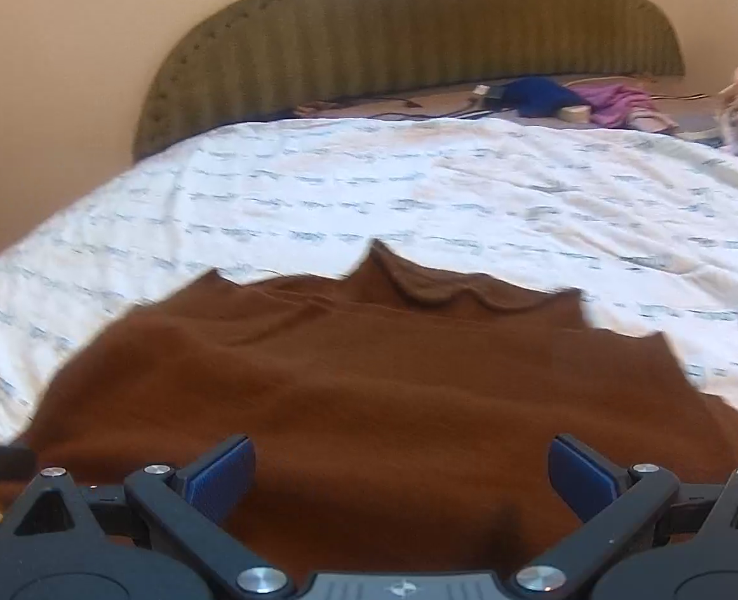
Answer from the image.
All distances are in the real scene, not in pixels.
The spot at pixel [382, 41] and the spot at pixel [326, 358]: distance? They're about 111.4 centimetres apart.
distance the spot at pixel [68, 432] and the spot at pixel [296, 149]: Approximately 48.3 centimetres.
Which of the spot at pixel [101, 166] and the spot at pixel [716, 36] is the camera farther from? The spot at pixel [716, 36] is the more distant one.
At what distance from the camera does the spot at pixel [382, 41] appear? 113.2 centimetres from the camera.
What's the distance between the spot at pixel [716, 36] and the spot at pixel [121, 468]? Around 233.6 centimetres.
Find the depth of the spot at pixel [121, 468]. 20.8 centimetres from the camera.
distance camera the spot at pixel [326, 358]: 28.6 centimetres, roughly.
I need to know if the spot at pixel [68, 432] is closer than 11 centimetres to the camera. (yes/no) no
